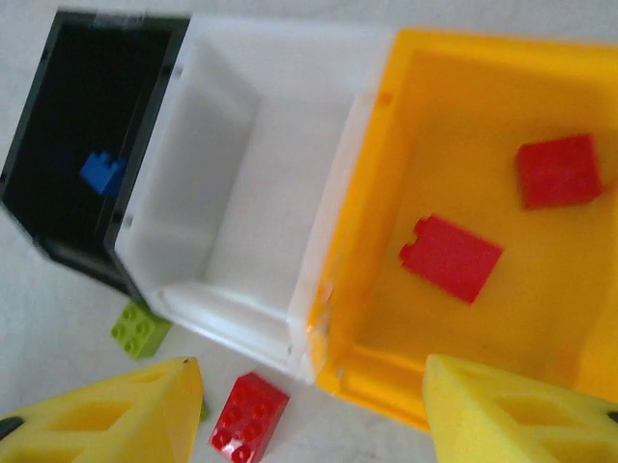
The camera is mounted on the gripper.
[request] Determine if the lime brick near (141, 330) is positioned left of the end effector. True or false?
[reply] True
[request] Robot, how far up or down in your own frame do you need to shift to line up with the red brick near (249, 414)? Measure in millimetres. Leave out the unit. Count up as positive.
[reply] -130
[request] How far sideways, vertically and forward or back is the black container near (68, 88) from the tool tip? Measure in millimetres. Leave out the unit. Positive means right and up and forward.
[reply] (-169, 47, 214)
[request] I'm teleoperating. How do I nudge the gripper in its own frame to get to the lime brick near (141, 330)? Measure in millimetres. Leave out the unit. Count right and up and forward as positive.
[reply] (-120, -111, 144)
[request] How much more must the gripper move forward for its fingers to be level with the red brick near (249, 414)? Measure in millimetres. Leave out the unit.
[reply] 91
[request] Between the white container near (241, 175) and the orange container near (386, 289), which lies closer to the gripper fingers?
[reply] orange container
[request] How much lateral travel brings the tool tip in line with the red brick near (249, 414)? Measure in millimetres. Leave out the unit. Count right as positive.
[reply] -36
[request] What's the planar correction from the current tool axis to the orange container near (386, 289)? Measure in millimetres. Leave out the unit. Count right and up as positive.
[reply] (47, -59)
